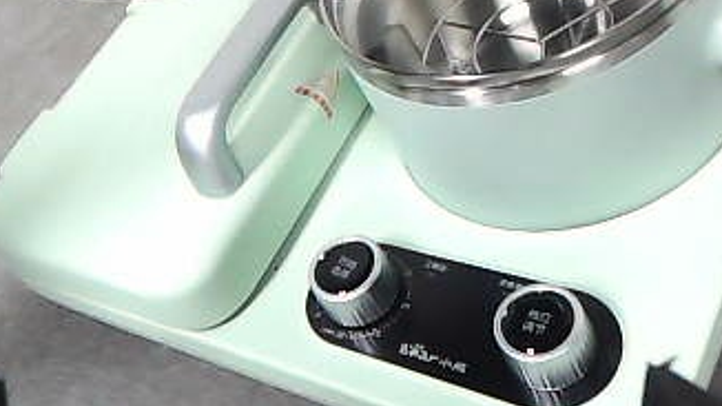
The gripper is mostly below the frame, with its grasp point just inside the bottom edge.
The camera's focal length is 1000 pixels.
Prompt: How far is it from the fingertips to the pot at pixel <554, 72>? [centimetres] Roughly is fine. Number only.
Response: 24

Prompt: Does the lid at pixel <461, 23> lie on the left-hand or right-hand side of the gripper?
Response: right

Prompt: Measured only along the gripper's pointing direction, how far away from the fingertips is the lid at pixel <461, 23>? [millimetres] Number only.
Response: 305

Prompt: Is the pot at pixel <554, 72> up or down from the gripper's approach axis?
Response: down

